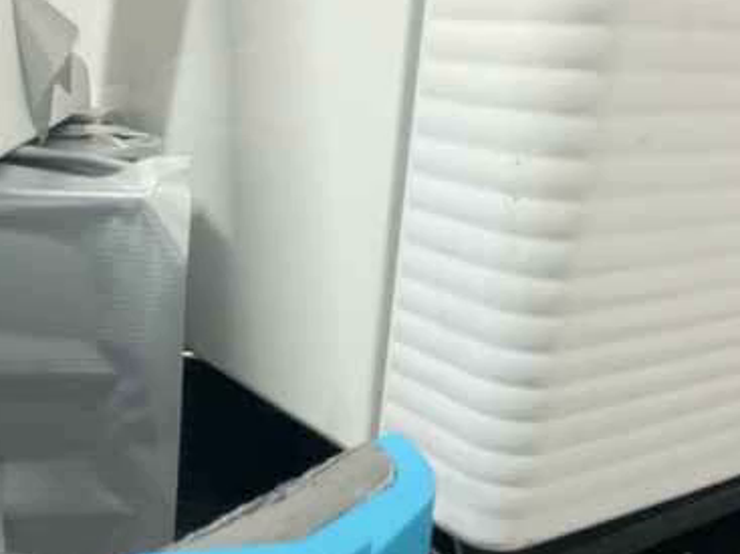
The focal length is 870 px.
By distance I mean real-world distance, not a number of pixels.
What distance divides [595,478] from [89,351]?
4.51 inches

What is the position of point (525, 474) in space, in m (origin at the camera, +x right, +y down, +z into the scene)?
(0.032, 0.041, 0.184)

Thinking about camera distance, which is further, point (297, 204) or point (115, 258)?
point (297, 204)

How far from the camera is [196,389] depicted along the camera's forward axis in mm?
347

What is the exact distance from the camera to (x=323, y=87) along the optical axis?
0.212 metres

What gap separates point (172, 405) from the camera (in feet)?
0.637

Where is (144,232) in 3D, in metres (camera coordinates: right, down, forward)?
(-0.047, -0.009, 0.181)

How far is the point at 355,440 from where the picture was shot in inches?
8.54

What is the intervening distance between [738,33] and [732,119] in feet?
0.055

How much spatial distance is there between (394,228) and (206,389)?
176mm

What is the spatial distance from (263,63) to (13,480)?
0.399 ft

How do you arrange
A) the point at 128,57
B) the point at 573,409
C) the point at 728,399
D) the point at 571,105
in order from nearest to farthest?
the point at 571,105
the point at 573,409
the point at 728,399
the point at 128,57

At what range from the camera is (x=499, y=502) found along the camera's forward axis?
185 mm

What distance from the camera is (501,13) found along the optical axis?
16.9 cm

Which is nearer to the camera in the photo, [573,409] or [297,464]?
[573,409]

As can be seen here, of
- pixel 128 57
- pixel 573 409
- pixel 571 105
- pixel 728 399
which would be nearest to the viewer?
pixel 571 105

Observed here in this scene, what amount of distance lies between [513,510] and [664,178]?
0.241 feet

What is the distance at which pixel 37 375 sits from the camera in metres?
0.187

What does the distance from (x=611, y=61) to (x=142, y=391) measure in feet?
0.380

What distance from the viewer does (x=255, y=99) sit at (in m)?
0.235

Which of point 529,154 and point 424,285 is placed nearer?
point 529,154

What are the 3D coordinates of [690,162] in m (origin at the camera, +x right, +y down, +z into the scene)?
(0.062, -0.022, 0.184)

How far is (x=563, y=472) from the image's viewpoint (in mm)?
189
